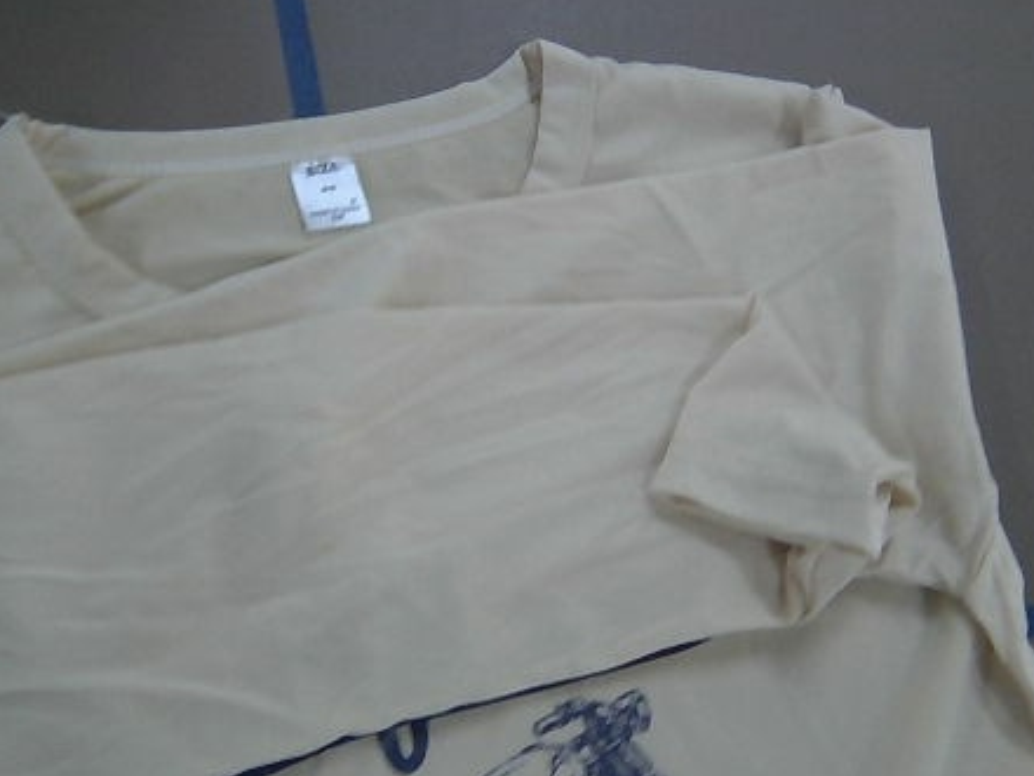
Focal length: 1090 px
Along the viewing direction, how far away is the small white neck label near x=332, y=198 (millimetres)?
~350mm
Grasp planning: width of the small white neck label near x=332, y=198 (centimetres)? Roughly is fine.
~2cm
